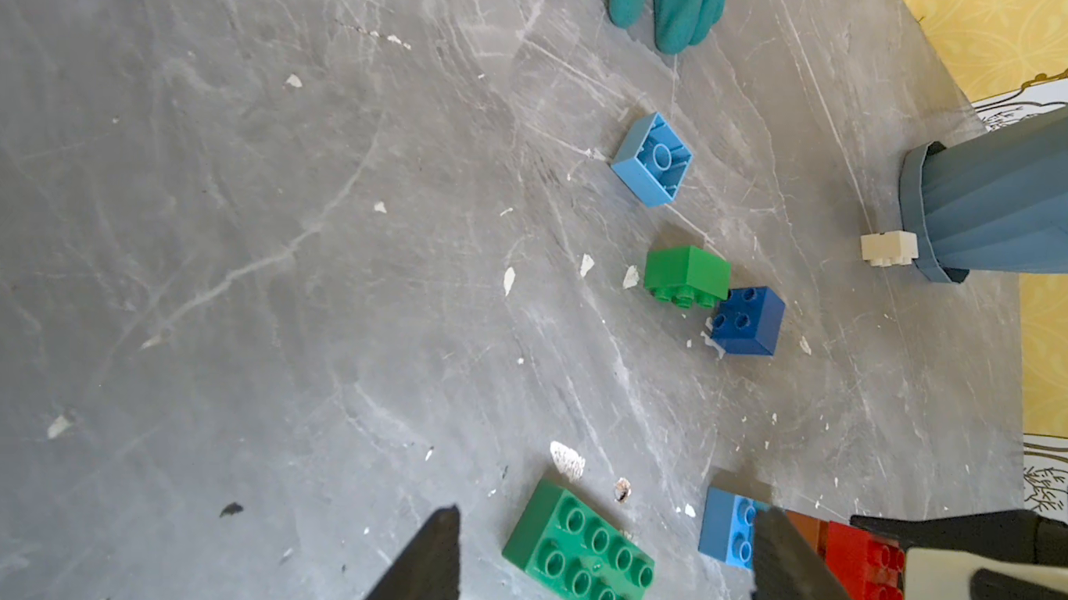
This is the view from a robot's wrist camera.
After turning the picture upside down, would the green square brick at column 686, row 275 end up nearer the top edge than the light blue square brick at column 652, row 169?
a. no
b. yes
b
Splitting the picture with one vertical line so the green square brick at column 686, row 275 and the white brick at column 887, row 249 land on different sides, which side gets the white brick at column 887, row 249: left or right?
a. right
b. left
a
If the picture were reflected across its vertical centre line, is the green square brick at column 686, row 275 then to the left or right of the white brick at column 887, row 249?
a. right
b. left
a
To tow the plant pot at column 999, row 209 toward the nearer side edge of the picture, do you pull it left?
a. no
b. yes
a
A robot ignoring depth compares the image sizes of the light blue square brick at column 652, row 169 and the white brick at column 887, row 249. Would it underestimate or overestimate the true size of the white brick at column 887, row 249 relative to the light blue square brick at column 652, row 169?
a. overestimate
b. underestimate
b
